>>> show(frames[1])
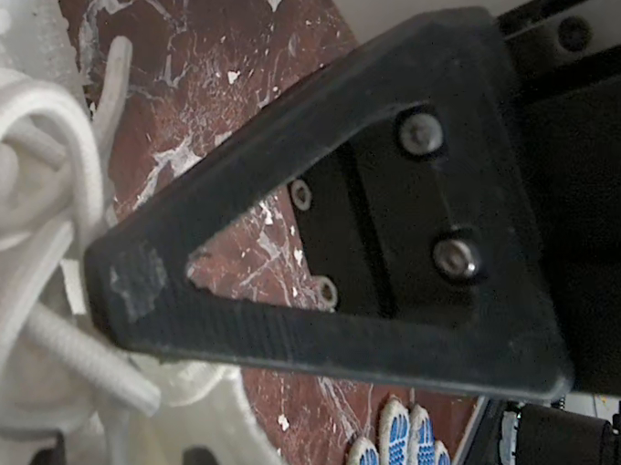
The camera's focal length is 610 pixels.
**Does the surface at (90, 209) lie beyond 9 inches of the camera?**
no

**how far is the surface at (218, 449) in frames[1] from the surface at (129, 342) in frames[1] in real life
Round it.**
around 2 inches

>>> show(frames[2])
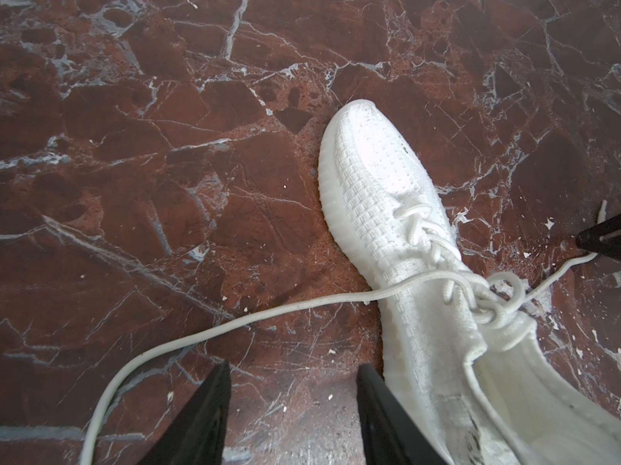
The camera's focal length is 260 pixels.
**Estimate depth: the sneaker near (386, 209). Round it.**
around 7 inches

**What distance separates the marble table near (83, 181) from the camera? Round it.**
around 6 inches

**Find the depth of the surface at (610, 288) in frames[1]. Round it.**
around 5 inches

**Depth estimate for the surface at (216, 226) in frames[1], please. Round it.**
around 4 inches

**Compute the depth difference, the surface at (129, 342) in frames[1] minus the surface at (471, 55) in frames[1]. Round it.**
around -1 inch

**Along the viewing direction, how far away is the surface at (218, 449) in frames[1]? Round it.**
around 5 inches

